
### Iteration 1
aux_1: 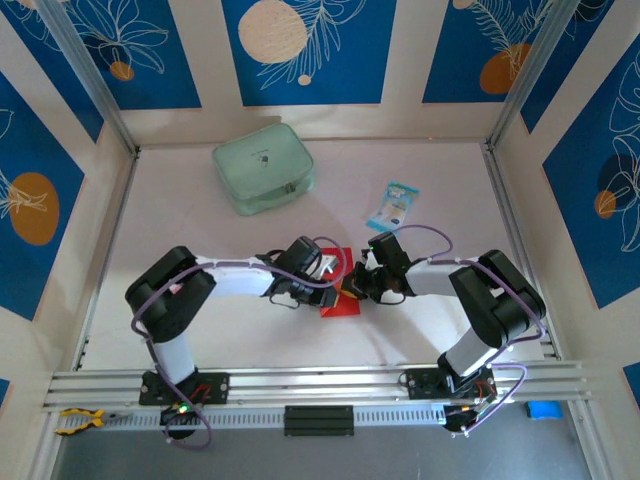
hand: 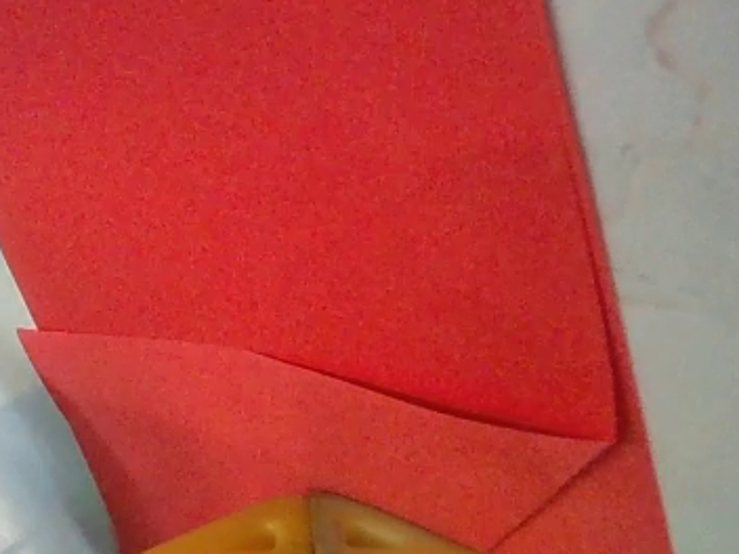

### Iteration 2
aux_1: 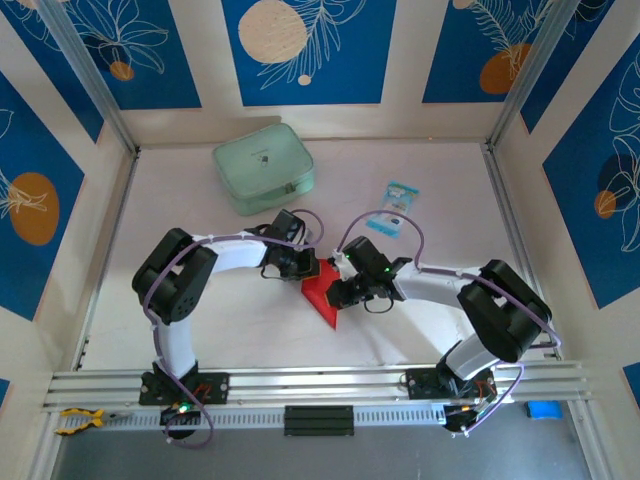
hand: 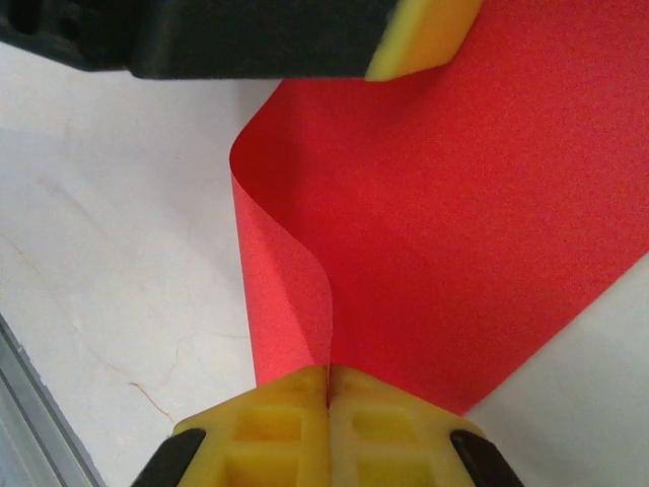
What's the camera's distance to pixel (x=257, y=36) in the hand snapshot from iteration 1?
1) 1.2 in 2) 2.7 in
2)
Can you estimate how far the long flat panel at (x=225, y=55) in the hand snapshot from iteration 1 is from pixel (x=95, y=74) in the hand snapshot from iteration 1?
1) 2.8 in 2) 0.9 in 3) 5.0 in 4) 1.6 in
2)
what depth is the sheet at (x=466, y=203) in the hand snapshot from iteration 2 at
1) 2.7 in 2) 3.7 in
2)
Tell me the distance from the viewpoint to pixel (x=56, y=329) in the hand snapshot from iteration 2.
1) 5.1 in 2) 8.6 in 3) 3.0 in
2)
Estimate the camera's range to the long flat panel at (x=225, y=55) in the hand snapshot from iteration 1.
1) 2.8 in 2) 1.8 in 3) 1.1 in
1)
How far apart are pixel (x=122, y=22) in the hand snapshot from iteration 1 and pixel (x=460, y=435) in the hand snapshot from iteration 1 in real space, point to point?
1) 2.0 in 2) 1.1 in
1)
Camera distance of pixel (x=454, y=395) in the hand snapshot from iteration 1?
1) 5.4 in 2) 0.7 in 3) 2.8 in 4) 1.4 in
3)
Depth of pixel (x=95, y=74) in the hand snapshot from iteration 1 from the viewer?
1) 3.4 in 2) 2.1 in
1)
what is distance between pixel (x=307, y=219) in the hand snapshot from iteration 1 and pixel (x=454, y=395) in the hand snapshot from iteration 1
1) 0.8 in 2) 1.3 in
1)
